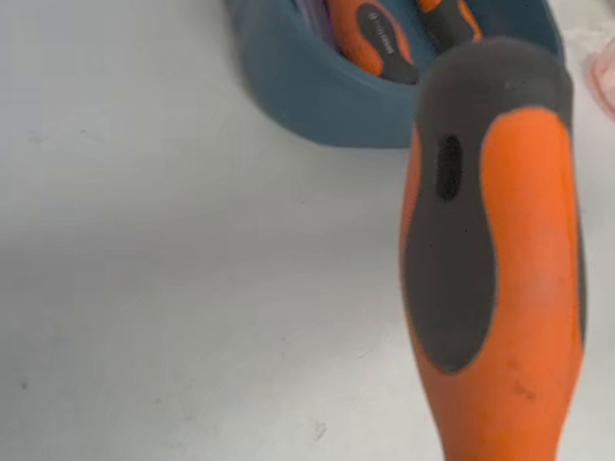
dist the surface at 175,82 to the surface at 80,184?
[A] 57 mm [B] 12 mm [C] 26 mm
Answer: [A] 57 mm
Depth reading at the surface at 80,184?
[A] 141 mm [B] 253 mm [C] 453 mm [D] 79 mm
Answer: [B] 253 mm
I'd like to know the distance between the surface at 110,31 and the surface at 193,422.
[A] 147 mm [B] 265 mm
Answer: [A] 147 mm
